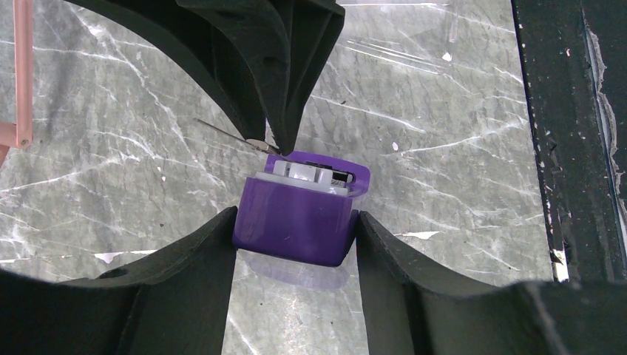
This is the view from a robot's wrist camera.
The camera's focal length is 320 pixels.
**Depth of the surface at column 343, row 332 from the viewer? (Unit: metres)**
Roughly 0.29 metres.

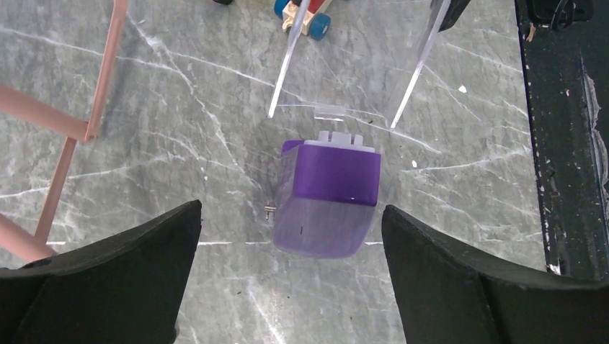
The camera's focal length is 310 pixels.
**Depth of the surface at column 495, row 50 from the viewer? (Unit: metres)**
Roughly 0.36 metres.

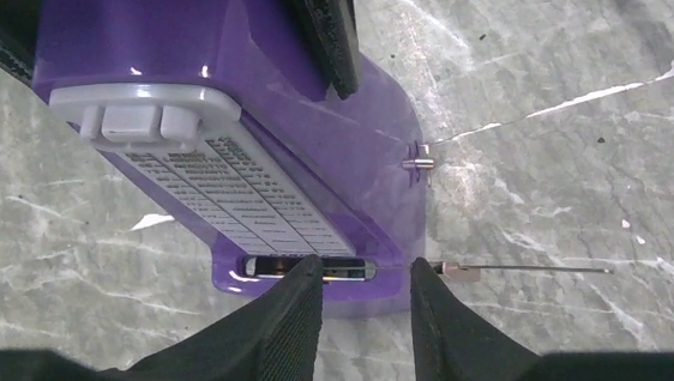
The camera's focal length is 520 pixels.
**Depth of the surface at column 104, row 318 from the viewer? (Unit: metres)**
Roughly 0.30 metres.

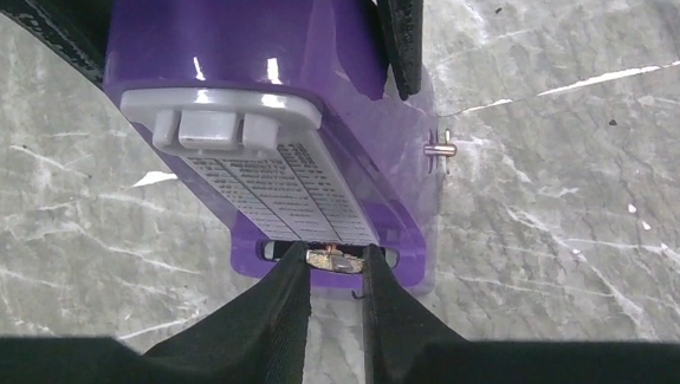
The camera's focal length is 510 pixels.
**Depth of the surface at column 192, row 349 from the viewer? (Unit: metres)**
Roughly 0.08 metres.

